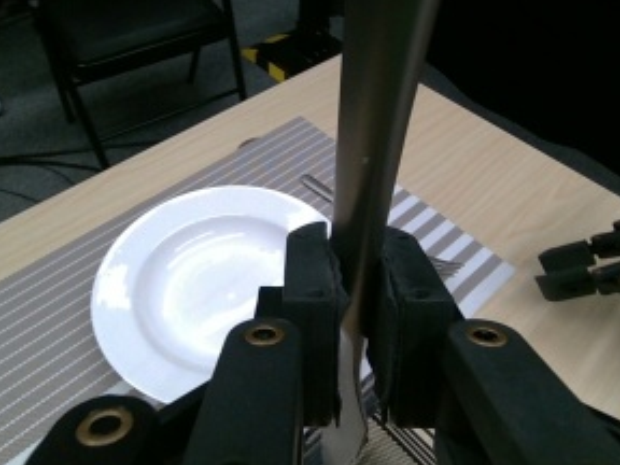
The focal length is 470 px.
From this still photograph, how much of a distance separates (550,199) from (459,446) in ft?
1.623

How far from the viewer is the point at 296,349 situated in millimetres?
69

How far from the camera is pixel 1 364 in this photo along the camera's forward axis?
0.359 metres

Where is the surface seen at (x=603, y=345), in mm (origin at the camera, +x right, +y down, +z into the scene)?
(250, 96, 393)

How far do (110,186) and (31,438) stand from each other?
0.825ft

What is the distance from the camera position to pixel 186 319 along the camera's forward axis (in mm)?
383

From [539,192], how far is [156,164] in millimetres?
417

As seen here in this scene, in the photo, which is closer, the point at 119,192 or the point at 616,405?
the point at 616,405

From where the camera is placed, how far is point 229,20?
45.82 inches

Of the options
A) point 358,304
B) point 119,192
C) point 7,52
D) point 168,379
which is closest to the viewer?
point 358,304

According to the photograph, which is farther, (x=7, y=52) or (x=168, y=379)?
(x=7, y=52)

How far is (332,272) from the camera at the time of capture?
0.290ft

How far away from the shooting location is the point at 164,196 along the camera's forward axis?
480 mm

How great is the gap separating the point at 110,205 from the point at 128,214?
0.074 feet

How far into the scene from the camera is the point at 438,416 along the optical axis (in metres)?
0.080

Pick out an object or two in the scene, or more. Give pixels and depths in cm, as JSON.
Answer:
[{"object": "knife", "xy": [379, 113], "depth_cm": 6.8}]

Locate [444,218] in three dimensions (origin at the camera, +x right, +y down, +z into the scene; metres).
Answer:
(0.137, -0.014, 0.477)

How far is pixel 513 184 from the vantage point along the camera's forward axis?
0.514 m
